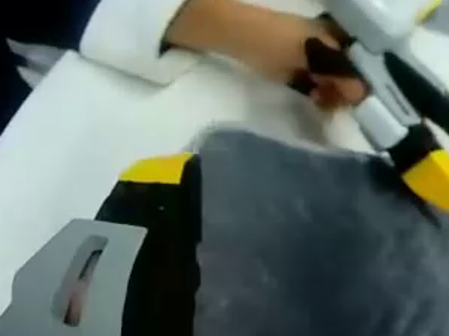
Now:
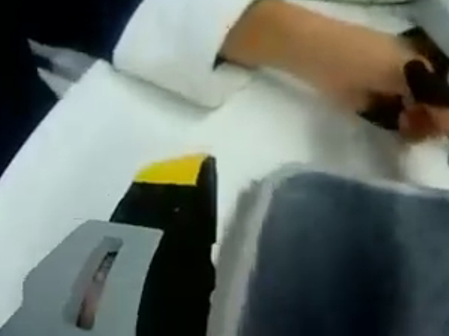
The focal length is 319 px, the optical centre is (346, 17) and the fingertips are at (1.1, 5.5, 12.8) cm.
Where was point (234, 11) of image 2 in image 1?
[174, 4]
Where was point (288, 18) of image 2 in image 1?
[222, 8]
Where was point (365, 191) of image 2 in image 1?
[284, 148]
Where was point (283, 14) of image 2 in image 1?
[218, 5]
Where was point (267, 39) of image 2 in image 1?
[206, 27]
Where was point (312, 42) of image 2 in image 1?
[246, 26]
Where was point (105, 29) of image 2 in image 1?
[71, 24]
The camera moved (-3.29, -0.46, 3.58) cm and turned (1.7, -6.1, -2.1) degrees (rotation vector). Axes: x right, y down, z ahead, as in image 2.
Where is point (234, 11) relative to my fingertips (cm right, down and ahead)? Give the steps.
Same point in image 1: (174, 4)
Lens distortion: too large to triangulate
Depth ≈ 19.7 cm
Right of the camera ≈ -7.2 cm
Down from the camera ≈ -0.4 cm
Offset = (right, down, depth) − fingertips = (-7.2, -0.4, 19.7) − (1.1, 5.5, 12.8) = (-8.3, -5.9, 6.9) cm
Between the fingers? no
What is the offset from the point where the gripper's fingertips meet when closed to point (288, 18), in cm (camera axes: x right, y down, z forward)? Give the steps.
Same point in image 1: (222, 8)
Lens distortion: too large to triangulate
Depth ≈ 22.7 cm
Right of the camera = (x − centre x) × depth / focal length = (288 − 346) × 22.7 / 319 = -4.1 cm
Down from the camera = (y − centre y) × depth / focal length = (18 − 17) × 22.7 / 319 = 0.1 cm
Offset = (right, down, depth) − fingertips = (-4.1, 0.1, 22.7) − (1.1, 5.5, 12.8) = (-5.2, -5.4, 9.9) cm
Between the fingers? no
